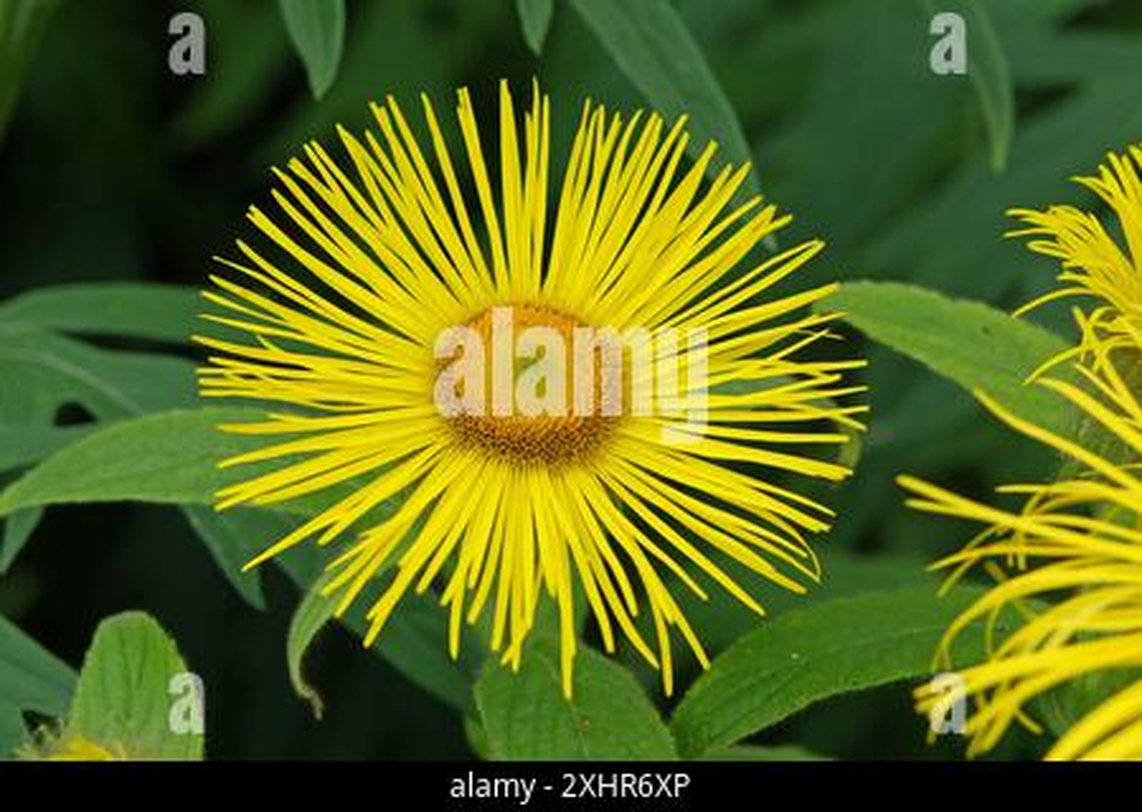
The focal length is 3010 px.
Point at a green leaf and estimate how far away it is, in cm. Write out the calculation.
Location: (818, 661)
Edge pixels: (673, 721), (978, 595)
Size in pixels = sqrt((978 - 673)^2 + (721 - 595)^2) = 330 px
Actual size ≈ 4.0 cm
Distance from the camera = focal length * actual size / size in pixels = 3010 * 4.0 / 330 = 36.5 cm
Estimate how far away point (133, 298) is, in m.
0.470
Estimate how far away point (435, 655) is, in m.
0.414
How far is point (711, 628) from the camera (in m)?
0.450
